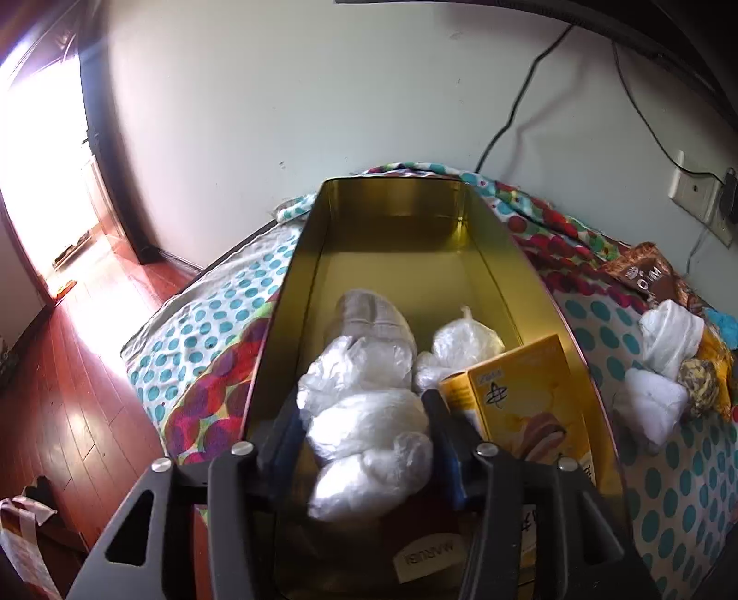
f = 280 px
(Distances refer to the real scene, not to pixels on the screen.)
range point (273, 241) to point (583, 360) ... 0.576 m
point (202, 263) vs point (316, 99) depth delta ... 0.708 m
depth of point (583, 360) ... 0.106 m
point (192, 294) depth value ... 0.460 m
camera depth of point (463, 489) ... 0.063 m
